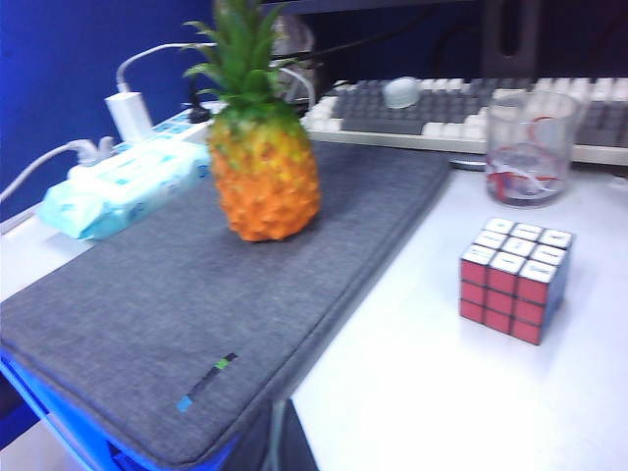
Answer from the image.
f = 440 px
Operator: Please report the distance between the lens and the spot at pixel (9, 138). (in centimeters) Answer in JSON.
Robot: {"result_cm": 60.6}
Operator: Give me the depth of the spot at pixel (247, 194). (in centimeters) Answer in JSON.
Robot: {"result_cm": 38.6}
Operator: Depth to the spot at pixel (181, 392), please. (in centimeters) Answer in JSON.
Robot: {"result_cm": 28.5}
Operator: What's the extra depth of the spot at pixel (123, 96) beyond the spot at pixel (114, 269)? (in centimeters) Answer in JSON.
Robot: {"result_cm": 23.9}
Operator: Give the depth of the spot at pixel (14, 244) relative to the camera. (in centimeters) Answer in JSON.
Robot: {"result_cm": 55.8}
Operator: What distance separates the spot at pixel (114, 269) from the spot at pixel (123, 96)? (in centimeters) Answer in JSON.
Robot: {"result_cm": 34.9}
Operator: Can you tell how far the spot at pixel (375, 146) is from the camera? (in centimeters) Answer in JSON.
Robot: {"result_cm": 55.6}
